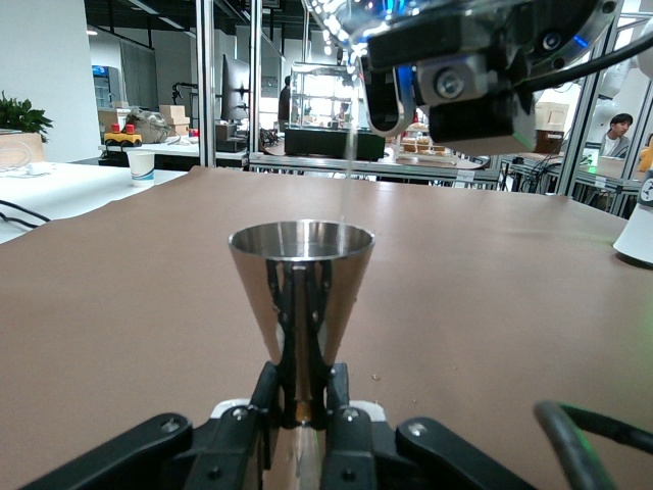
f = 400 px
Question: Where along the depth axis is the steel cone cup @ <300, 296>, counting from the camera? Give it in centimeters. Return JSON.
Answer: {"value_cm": 10.6}

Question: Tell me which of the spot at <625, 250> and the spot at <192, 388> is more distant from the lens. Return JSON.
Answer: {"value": "spot at <625, 250>"}

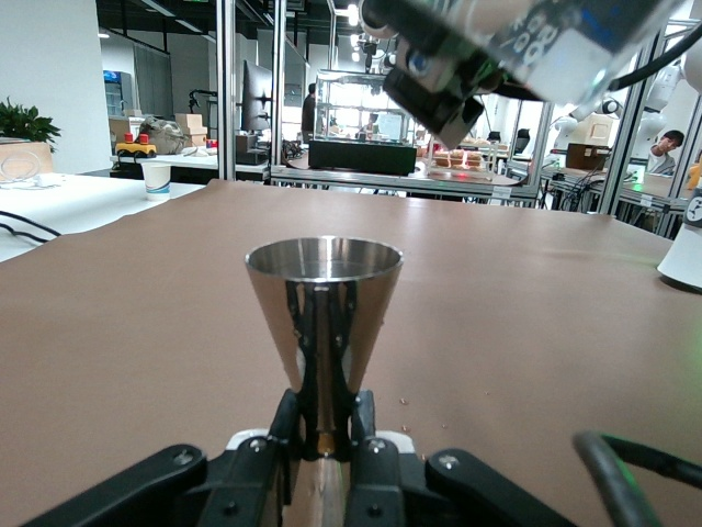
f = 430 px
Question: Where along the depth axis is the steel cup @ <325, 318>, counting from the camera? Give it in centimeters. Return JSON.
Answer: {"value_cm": 10.4}

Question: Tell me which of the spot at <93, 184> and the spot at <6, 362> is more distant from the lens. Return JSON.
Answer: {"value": "spot at <93, 184>"}

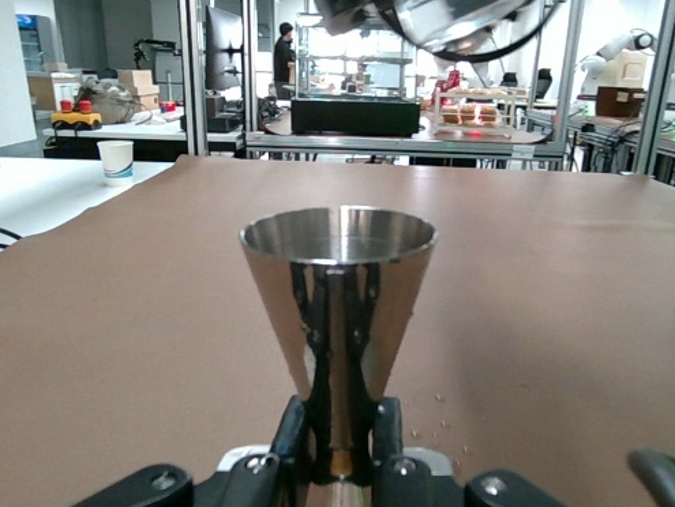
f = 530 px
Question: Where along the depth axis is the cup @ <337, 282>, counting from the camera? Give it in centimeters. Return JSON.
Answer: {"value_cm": 10.2}

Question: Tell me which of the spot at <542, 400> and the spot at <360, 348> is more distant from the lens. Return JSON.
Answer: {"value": "spot at <542, 400>"}

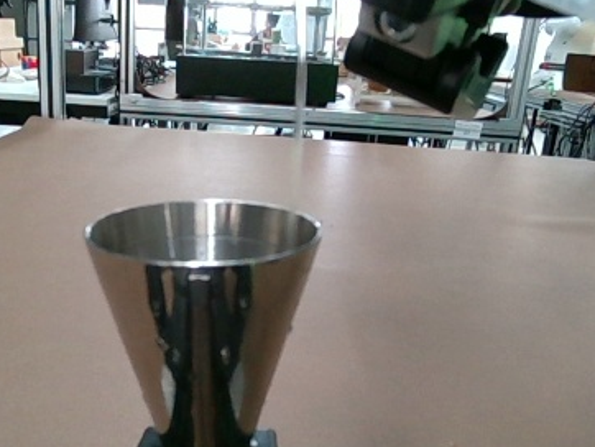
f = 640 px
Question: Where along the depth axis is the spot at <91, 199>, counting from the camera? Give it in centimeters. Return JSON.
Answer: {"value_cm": 74.2}

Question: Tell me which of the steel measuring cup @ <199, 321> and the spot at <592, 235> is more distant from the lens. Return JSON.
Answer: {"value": "spot at <592, 235>"}

